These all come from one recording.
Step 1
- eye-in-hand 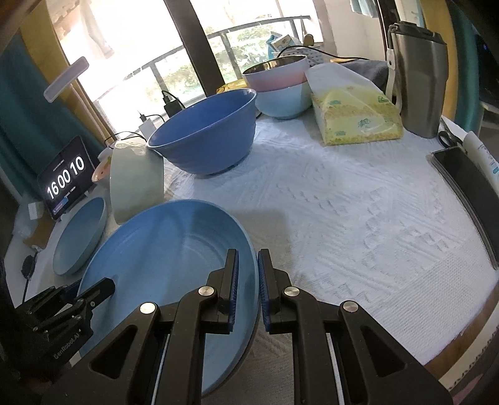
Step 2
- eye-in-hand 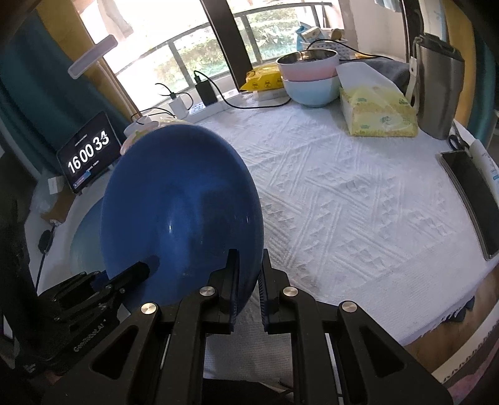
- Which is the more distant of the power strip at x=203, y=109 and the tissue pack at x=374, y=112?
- the power strip
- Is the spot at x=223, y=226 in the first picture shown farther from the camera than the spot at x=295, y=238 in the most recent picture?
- no
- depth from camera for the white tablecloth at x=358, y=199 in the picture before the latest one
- roughly 16.5 cm
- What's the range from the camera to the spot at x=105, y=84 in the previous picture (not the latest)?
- roughly 132.2 cm
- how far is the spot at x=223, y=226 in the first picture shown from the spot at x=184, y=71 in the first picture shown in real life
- roughly 203.1 cm
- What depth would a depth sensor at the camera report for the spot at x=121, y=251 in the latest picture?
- roughly 16.1 cm
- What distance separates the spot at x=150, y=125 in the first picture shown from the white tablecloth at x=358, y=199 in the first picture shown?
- roughly 46.6 cm
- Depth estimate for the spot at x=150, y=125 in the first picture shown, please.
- roughly 40.6 cm
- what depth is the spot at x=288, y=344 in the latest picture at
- roughly 13.1 cm
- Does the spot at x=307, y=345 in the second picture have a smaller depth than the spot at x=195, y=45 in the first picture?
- yes
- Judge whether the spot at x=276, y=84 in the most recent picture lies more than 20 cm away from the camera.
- yes
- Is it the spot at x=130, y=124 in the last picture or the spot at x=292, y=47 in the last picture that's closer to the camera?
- the spot at x=130, y=124 in the last picture
